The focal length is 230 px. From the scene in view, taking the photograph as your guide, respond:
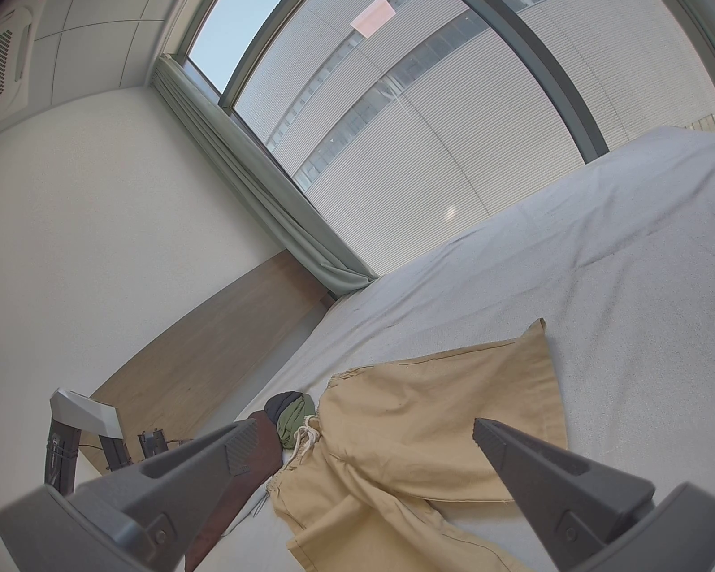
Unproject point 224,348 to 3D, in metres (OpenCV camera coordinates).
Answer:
(-0.610, 0.277, 0.956)

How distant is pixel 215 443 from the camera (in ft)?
0.197

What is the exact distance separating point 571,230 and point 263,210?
1398 millimetres

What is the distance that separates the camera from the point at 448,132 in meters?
0.922

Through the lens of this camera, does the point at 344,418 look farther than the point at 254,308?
No

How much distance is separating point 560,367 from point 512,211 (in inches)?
30.36

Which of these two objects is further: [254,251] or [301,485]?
[254,251]

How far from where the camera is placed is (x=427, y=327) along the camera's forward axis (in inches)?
20.16

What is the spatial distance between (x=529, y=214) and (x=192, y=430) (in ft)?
4.796

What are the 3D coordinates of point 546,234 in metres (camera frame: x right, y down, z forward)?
(0.466, -0.137, 0.473)

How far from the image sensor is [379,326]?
70.0 cm

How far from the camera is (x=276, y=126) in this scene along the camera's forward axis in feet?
4.100

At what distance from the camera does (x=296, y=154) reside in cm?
128.7

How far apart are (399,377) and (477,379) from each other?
0.498 ft

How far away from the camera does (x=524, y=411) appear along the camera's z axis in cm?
19.1

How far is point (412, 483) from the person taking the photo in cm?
19.0

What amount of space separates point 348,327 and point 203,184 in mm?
1280

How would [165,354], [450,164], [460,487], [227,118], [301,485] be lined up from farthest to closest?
[227,118] → [450,164] → [165,354] → [301,485] → [460,487]

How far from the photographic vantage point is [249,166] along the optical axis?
1.212m

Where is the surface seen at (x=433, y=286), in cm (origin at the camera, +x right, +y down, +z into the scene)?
(23.3, -0.1, 69.6)

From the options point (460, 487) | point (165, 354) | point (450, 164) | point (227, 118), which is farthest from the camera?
point (227, 118)

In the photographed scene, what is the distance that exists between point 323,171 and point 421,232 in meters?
0.653
